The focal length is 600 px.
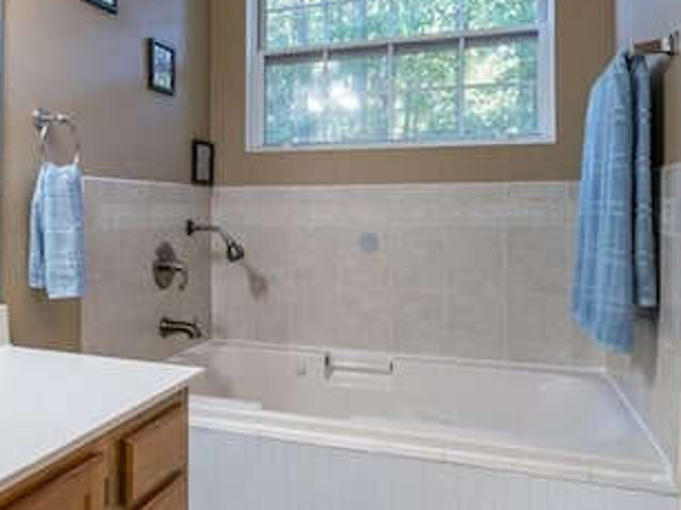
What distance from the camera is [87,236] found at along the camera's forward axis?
183 cm

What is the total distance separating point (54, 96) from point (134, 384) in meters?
0.98

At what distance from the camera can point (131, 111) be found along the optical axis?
2086mm

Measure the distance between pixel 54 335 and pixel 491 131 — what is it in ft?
6.27

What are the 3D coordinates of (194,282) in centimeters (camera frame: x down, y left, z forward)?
(12, 66, 263)

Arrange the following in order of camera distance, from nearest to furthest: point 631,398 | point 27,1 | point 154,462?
1. point 154,462
2. point 27,1
3. point 631,398

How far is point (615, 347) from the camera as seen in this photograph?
1853 mm

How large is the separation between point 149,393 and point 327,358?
5.24ft

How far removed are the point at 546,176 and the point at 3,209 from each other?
79.4 inches

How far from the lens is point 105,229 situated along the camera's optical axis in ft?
6.33

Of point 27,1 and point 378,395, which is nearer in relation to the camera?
point 27,1

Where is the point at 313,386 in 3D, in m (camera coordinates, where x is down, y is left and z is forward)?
(0.56, 0.14, 2.68)

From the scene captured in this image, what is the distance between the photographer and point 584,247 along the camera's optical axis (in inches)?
80.9

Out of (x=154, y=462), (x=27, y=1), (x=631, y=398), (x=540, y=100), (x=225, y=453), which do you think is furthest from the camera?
(x=540, y=100)

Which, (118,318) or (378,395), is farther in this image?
(378,395)

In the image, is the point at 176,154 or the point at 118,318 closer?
the point at 118,318

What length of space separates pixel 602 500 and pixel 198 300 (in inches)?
66.1

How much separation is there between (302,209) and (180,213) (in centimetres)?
56

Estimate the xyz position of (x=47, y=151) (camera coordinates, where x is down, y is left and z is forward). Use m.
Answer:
(-0.30, 0.86, 1.64)

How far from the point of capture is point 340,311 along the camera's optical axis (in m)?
2.74

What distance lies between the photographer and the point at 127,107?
205cm

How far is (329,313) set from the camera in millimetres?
2748

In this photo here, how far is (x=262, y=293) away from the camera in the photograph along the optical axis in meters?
2.80
